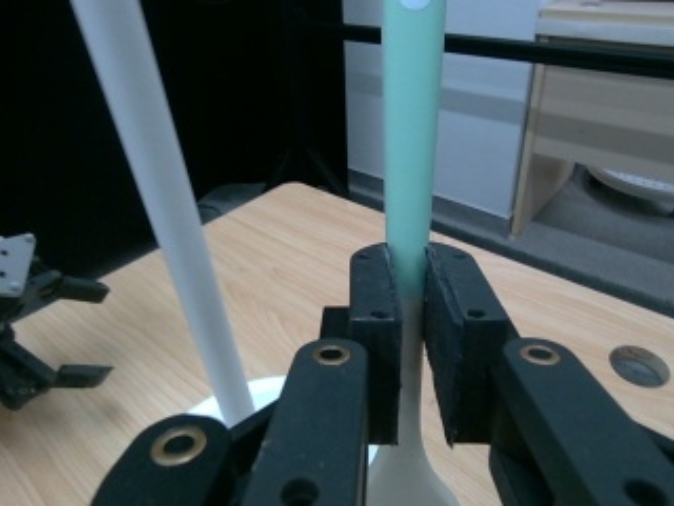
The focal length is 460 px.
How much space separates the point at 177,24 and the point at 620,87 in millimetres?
1377

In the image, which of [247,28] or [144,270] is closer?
[144,270]

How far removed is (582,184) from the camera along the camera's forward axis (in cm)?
195.0

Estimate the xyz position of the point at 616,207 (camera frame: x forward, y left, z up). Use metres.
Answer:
(1.779, -1.135, 0.184)

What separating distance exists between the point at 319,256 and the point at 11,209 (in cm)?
122.9

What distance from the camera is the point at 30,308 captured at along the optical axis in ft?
1.326

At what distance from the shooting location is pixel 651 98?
1.155m

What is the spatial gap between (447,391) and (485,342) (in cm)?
1.4

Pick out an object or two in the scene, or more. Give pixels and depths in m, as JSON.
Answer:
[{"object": "green-handled spatula", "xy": [411, 135], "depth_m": 0.084}]

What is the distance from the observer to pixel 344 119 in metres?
1.622

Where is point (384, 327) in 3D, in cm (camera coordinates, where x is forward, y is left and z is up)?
(7.4, -0.8, -1.2)

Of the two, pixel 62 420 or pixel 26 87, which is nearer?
pixel 62 420

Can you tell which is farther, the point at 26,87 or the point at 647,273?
the point at 647,273

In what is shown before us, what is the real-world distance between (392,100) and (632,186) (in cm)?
195.8

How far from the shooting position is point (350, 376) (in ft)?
0.212

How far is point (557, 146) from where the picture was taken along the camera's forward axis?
1.396 meters

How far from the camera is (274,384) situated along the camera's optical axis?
0.410 meters

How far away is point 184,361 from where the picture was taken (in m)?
0.461
